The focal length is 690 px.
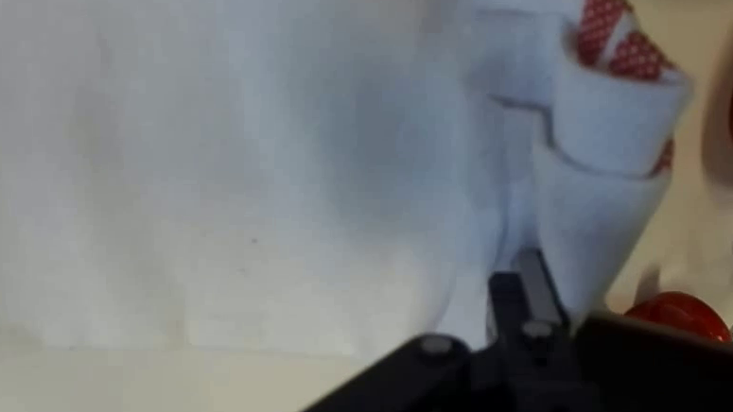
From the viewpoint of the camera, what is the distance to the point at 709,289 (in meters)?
0.476

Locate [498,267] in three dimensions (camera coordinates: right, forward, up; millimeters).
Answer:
(33, 172, -16)

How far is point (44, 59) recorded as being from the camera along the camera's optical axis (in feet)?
0.589

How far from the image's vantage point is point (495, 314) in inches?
5.51

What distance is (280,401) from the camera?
0.290 m

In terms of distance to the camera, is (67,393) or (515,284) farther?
(67,393)

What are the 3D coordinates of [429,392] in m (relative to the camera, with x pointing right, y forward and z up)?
(0.010, 0.108, -0.029)

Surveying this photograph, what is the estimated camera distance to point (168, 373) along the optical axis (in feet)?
0.827

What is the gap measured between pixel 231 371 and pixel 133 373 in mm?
38

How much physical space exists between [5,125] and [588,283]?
0.483ft

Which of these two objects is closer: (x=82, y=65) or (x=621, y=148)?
(x=621, y=148)

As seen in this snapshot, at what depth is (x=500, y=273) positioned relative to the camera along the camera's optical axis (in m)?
0.159

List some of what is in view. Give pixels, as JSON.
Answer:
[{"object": "towel", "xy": [183, 128]}]

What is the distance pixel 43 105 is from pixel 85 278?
54 millimetres

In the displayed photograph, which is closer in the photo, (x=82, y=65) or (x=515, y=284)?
(x=515, y=284)

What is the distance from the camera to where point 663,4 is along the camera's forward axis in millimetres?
307

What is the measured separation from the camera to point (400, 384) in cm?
10.9
